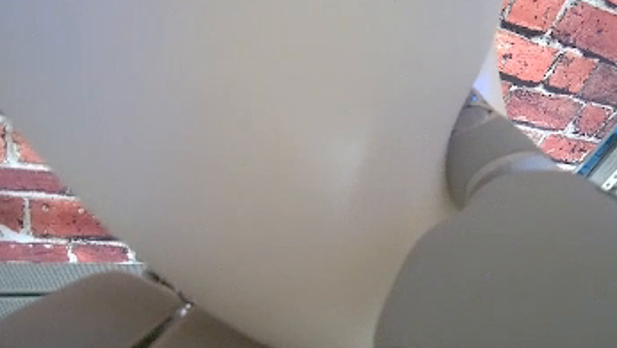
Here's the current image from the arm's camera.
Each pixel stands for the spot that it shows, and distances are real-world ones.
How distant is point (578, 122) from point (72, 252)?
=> My estimate is 37.9 in.
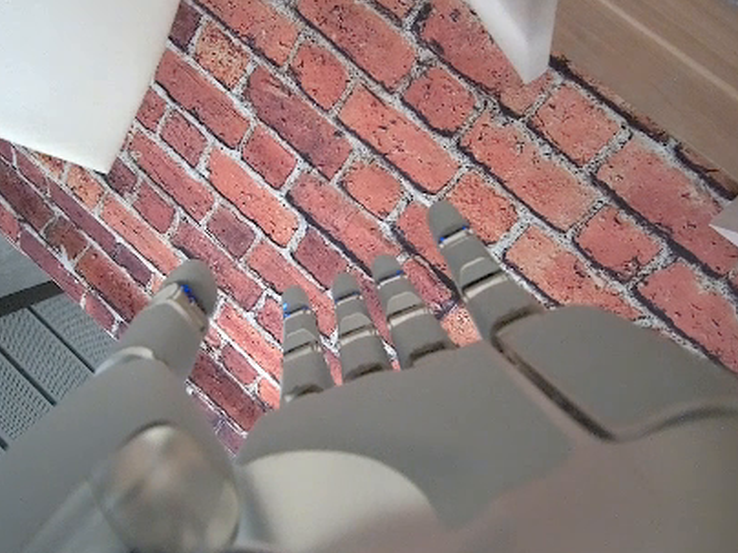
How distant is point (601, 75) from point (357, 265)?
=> My estimate is 14.2 in.
